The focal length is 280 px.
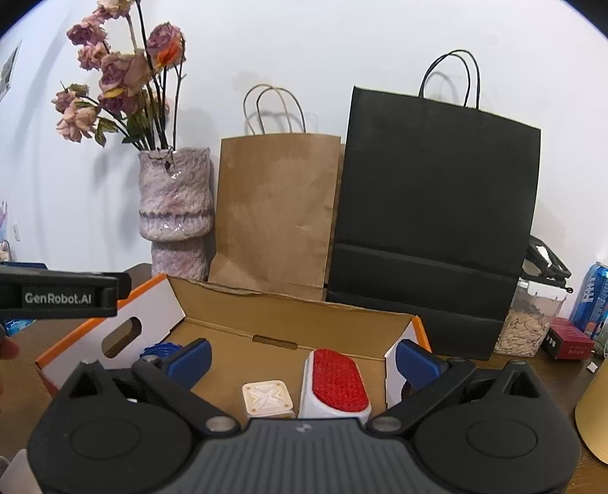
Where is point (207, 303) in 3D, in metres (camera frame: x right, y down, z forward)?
(-0.128, 0.038, 0.353)

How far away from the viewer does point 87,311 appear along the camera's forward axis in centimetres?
10.3

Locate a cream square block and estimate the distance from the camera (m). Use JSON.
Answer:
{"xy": [268, 399], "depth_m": 0.219}

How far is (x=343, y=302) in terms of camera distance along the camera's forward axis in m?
0.365

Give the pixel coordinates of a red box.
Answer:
(570,342)

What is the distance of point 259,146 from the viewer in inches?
15.24

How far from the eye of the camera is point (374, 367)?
318 mm

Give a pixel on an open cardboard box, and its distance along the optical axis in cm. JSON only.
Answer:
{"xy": [289, 315], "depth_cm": 33.3}

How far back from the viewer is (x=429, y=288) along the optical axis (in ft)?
1.078

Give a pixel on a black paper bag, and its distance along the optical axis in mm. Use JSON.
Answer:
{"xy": [433, 220], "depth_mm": 304}

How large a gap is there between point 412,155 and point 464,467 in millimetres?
319

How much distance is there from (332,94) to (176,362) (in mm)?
429

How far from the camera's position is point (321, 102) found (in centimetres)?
38.4

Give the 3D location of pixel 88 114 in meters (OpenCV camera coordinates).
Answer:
(-0.337, -0.249, 0.287)

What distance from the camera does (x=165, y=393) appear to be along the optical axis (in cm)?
6.5

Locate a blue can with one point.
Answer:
(593, 296)

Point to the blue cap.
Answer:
(160, 350)

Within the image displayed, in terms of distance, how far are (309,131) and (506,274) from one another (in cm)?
35.4

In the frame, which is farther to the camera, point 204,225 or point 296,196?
point 204,225

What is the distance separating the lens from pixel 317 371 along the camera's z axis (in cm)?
23.7

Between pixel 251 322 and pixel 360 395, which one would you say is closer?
pixel 360 395

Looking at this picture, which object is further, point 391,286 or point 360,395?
point 391,286

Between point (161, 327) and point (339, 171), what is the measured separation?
1.044ft
